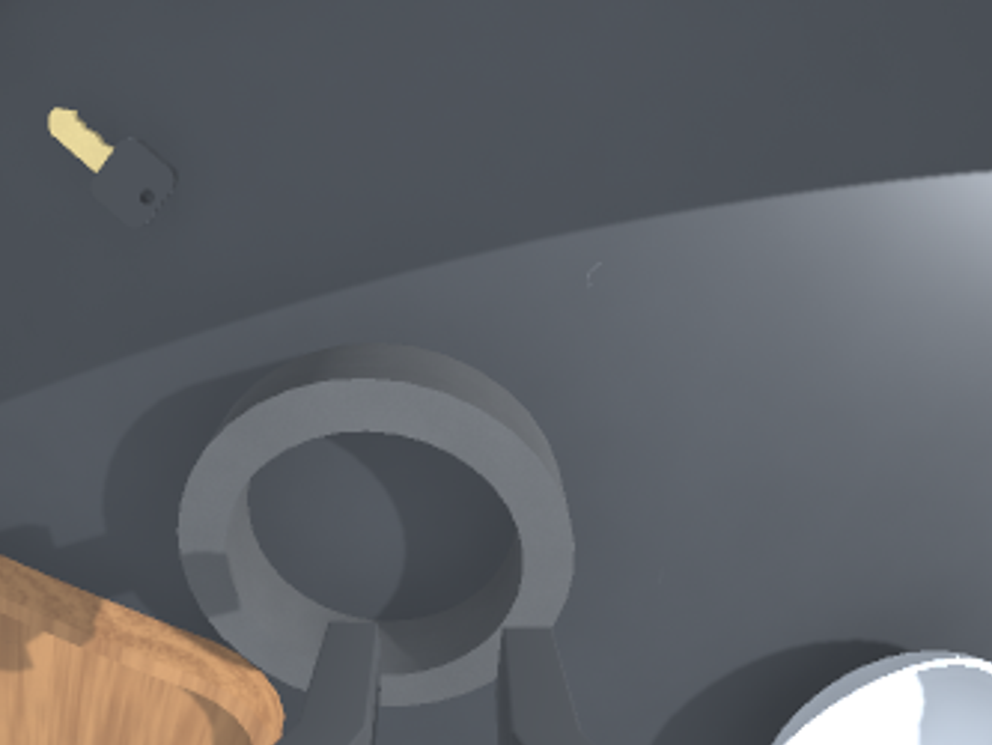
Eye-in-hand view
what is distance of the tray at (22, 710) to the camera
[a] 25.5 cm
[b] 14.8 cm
[a] 25.5 cm
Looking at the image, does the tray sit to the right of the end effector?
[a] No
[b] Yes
[a] No
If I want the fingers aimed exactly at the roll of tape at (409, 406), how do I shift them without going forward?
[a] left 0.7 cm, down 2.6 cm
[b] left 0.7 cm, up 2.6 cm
[b] left 0.7 cm, up 2.6 cm
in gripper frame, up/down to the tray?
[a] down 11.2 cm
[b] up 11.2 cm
[a] down 11.2 cm
